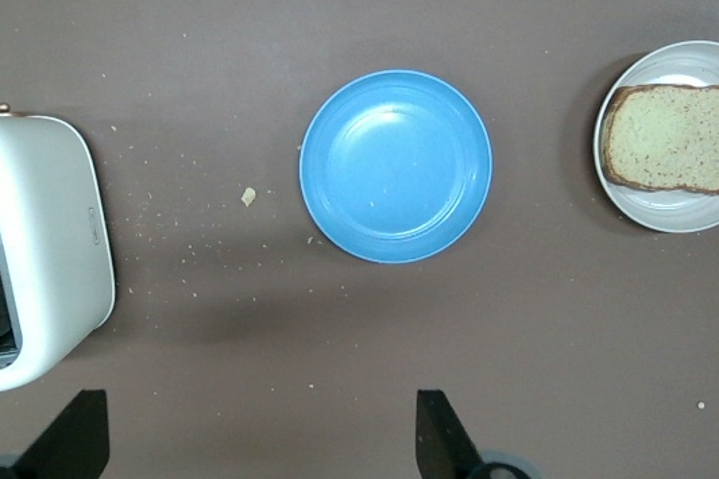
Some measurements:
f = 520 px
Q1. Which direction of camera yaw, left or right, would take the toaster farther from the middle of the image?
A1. right

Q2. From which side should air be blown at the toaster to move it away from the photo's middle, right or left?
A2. right

